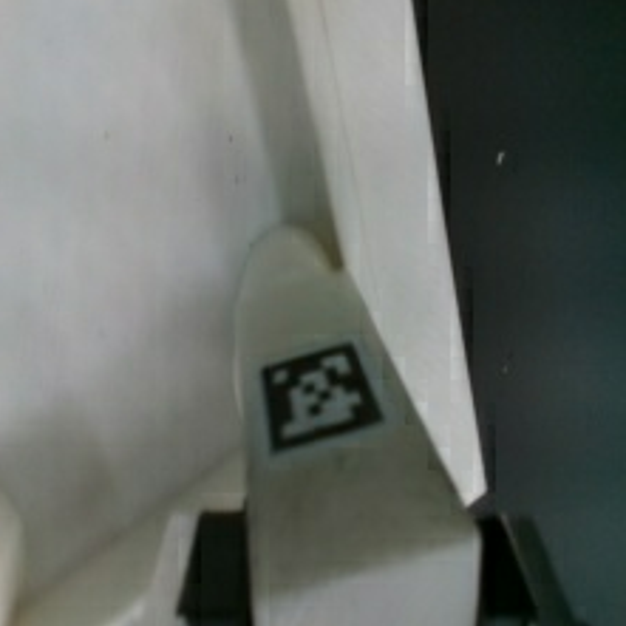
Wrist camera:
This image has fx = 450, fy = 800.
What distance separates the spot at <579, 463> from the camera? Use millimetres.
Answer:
176 mm
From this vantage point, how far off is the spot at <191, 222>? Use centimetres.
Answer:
14.0 cm
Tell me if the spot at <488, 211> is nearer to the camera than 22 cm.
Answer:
Yes
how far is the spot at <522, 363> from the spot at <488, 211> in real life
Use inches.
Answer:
1.5 in
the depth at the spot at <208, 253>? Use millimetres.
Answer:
143 mm
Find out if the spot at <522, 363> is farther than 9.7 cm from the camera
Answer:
Yes
